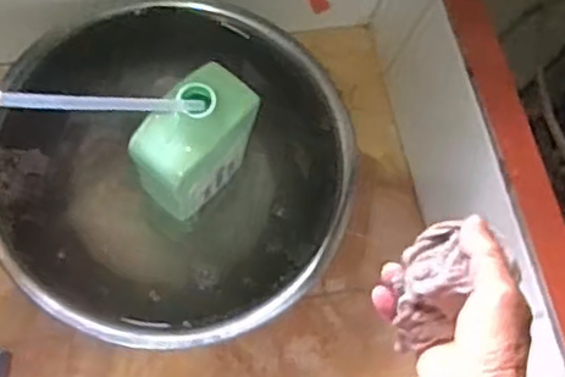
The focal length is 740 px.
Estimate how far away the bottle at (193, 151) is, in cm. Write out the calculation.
Endpoints: (248, 86), (146, 193)
Actual size: about 12.1 cm
Apparent size = sqrt((248 - 146)^2 + (193 - 86)^2) = 148 px
Depth = focal length * actual size / apparent size = 740 * 12.1 / 148 = 60.5 cm
